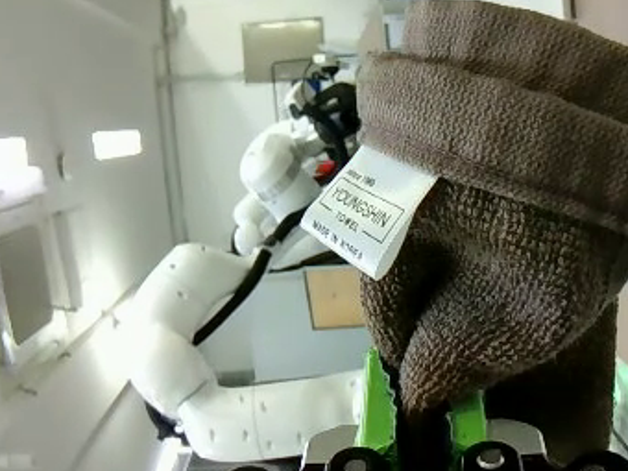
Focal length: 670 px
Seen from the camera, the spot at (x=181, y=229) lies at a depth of 5.98 m.
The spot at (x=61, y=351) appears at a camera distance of 3.35 m.
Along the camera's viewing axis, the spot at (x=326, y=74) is 1.16 m out.
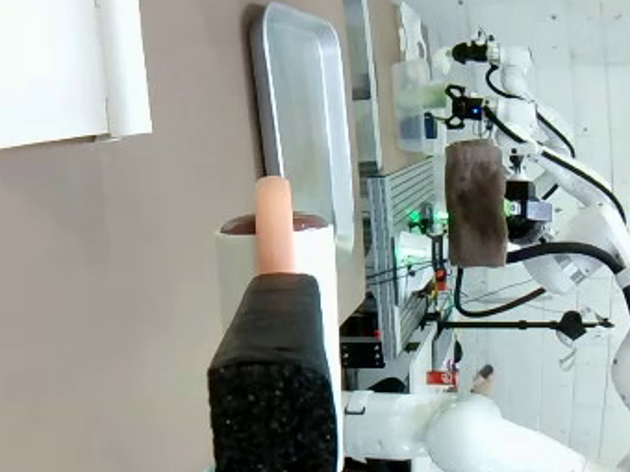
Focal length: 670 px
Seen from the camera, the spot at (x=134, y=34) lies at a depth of 0.39 m.
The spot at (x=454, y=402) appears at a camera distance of 1.03 m.
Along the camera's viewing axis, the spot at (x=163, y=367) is 0.57 m out.
